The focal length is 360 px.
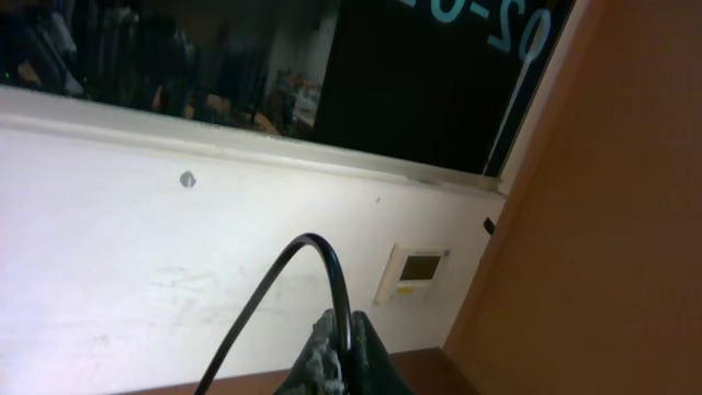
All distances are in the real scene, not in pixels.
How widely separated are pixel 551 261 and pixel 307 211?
450mm

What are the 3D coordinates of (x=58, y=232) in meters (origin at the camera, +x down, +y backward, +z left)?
(0.038, -0.387, 0.318)

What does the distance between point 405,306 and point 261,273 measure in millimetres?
313

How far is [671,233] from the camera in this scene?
491 mm

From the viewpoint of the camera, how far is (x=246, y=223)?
481 mm

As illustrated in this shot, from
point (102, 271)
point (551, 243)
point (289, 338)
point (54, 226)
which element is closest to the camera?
point (54, 226)

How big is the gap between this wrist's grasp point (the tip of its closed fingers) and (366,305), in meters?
0.578

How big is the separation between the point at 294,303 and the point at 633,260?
1.709 ft

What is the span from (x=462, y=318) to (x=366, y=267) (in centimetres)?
31.9

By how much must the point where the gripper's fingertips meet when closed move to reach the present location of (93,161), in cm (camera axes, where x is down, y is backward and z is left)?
(-7.3, -28.1, 27.1)

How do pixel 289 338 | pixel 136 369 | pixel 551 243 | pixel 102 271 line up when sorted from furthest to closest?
pixel 551 243, pixel 289 338, pixel 136 369, pixel 102 271

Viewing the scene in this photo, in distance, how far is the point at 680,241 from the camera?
0.482 meters

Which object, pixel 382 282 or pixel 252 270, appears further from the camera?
pixel 382 282

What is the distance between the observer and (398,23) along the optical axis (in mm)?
515

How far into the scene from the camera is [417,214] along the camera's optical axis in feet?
2.019

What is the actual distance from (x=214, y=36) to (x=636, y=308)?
2.268 feet

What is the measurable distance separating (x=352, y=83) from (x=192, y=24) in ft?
0.727

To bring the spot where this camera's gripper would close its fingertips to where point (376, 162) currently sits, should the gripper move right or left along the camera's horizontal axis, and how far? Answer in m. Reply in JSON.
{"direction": "right", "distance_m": 0.047}

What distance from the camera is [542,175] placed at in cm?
66.5

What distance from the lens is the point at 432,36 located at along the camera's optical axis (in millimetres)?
547

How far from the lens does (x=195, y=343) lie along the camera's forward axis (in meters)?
0.521

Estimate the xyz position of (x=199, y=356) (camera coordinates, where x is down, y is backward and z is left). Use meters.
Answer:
(0.239, -0.533, 0.224)

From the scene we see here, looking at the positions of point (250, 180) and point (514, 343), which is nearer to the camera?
point (250, 180)

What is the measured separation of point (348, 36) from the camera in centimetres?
49.3

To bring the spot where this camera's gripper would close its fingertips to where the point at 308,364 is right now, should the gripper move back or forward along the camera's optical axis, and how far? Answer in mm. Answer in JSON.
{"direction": "back", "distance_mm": 31}

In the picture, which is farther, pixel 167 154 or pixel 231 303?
pixel 231 303

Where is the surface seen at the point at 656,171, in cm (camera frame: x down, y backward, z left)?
(-3.8, -51.3, -44.9)
